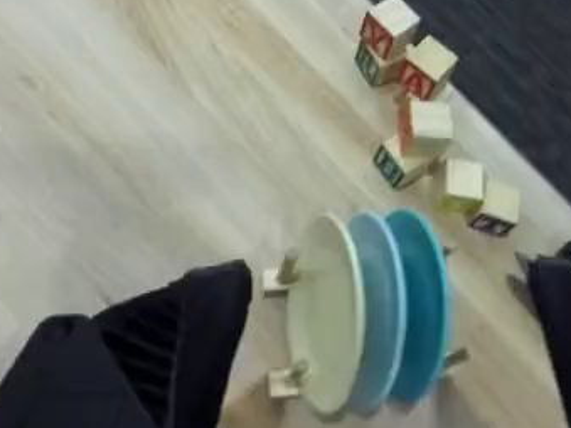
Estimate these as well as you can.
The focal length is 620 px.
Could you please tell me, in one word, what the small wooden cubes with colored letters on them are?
Blocks
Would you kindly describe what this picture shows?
Three plates stand upright in a wooden rack on a light wood-grain surface, with several lettered toy cubes nearby and dark gripper parts at the edges.
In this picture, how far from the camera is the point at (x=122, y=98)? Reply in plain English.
465 millimeters.
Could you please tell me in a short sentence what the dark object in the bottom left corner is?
It is part of a black gripper.
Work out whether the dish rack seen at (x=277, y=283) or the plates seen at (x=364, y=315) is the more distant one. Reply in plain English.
The dish rack lies farther out.
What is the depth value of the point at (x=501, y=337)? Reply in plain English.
Looks like 430 millimeters.
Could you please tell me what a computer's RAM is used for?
Temporarily storing data in use
